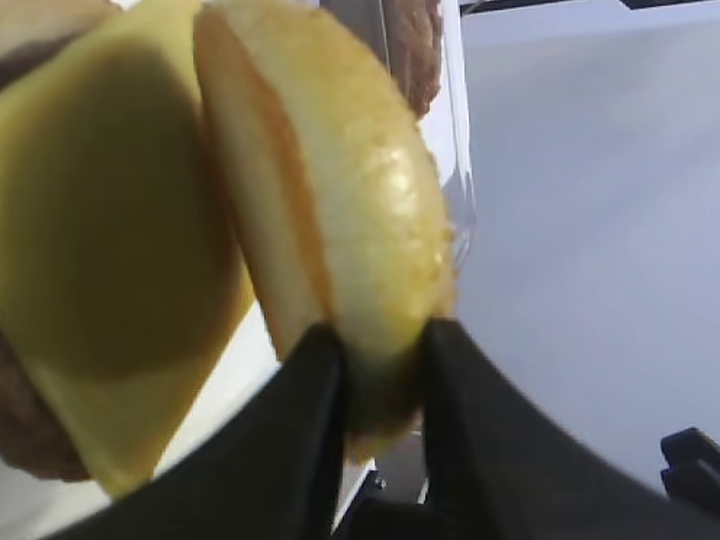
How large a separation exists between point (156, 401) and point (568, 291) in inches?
73.30

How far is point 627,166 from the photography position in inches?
69.16

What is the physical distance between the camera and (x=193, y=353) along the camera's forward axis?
165 mm

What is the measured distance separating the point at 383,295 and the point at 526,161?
1805mm

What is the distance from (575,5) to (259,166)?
3.519ft

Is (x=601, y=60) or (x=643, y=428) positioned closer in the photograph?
(x=601, y=60)

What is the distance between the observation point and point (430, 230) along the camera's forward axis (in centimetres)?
11.4

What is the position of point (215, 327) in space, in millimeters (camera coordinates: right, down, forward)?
(-35, 14, 173)

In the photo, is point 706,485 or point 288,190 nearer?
point 288,190

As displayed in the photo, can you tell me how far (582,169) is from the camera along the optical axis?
1794 millimetres

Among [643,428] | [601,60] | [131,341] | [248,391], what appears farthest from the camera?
[643,428]

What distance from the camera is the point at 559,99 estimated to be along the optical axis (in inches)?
69.36

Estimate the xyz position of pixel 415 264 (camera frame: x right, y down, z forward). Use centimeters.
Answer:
(0.9, -0.1, 11.1)

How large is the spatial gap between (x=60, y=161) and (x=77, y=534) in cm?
8.4

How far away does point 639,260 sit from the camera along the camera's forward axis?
1.821 meters

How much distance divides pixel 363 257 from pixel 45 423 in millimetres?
67

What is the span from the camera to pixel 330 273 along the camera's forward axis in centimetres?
11.1

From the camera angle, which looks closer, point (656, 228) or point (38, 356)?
point (38, 356)

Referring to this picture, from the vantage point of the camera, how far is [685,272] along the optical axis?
5.879 feet

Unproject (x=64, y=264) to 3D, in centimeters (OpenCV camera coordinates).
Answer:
(-5.3, -0.1, 12.9)

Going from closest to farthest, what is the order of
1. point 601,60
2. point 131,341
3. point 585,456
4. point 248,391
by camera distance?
1. point 585,456
2. point 131,341
3. point 248,391
4. point 601,60

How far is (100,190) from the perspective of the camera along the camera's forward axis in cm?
13.6
